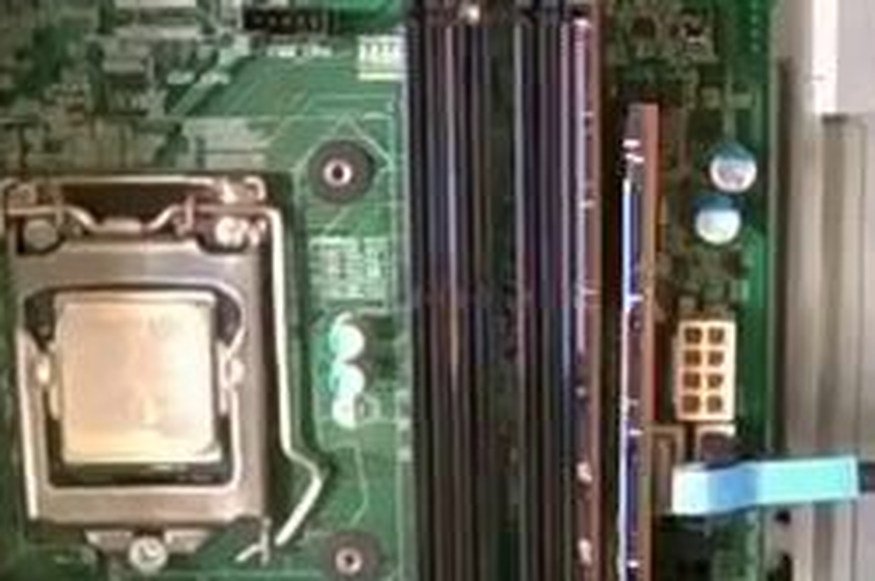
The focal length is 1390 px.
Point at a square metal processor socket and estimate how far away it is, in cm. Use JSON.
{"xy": [131, 355], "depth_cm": 25.7}
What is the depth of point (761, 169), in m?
0.260
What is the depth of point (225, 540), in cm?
26.7
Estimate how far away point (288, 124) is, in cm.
25.7
